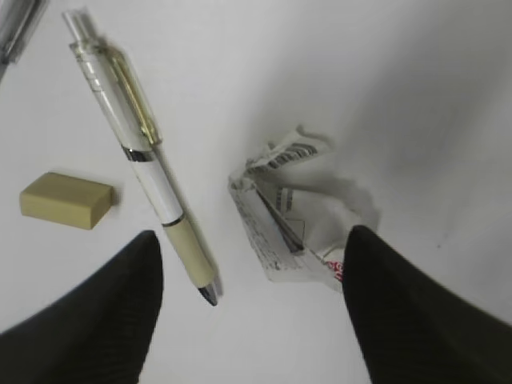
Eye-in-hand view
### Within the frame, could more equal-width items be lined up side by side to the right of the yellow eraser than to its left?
yes

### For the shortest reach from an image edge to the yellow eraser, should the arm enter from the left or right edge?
left

